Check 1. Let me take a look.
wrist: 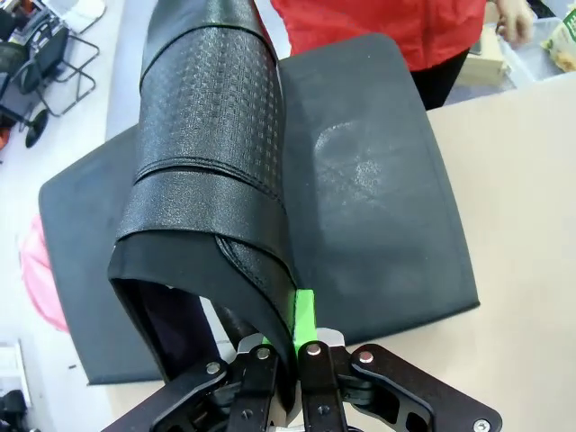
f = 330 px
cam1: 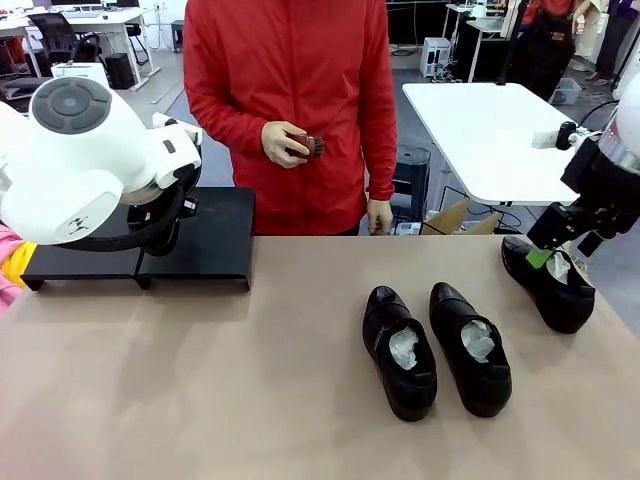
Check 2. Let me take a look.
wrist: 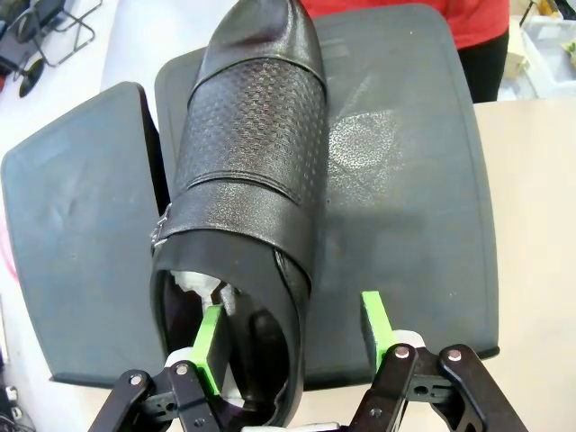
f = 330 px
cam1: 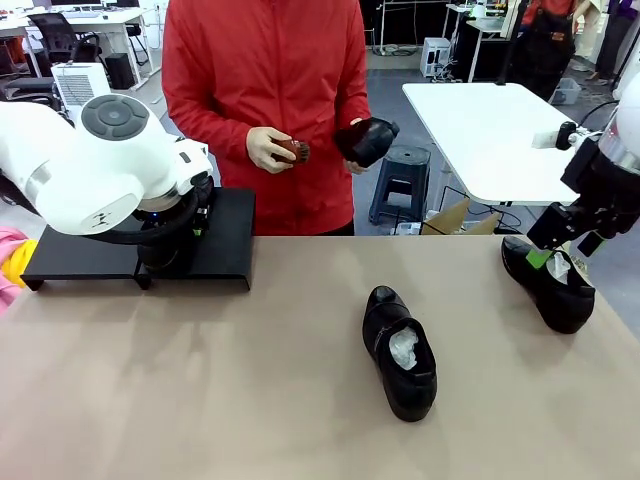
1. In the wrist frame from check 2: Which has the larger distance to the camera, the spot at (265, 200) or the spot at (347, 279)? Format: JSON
{"result": "spot at (347, 279)"}
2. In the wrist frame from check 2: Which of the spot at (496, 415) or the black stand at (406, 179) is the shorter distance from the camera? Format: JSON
{"result": "spot at (496, 415)"}
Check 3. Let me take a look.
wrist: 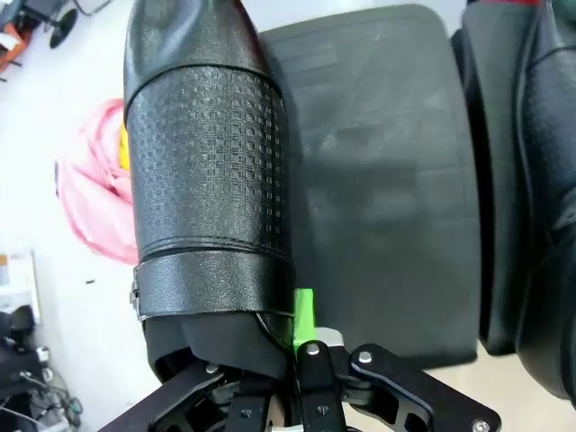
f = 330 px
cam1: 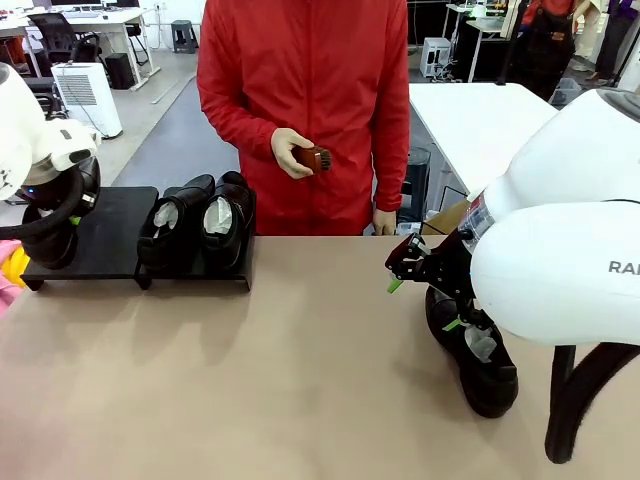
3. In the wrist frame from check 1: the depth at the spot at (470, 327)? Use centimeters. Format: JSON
{"result_cm": 28.2}
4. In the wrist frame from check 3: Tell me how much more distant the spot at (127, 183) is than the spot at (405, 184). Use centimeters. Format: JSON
{"result_cm": 36.4}
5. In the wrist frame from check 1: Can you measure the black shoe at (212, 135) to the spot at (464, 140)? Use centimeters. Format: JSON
{"result_cm": 31.9}
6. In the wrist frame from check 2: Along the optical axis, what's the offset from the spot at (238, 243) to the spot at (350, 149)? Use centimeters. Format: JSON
{"result_cm": 7.9}
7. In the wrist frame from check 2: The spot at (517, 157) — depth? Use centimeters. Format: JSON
{"result_cm": 25.9}
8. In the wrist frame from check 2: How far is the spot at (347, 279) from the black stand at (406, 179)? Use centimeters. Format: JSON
{"result_cm": 7.2}
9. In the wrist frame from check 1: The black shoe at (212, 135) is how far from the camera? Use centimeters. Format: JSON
{"result_cm": 10.8}
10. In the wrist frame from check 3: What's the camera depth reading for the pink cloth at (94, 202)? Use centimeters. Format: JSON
{"result_cm": 57.3}
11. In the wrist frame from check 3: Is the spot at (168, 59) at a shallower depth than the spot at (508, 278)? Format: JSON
{"result": true}
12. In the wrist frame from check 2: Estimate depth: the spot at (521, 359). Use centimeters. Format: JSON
{"result_cm": 23.0}
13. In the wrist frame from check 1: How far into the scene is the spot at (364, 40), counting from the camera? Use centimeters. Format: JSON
{"result_cm": 25.2}
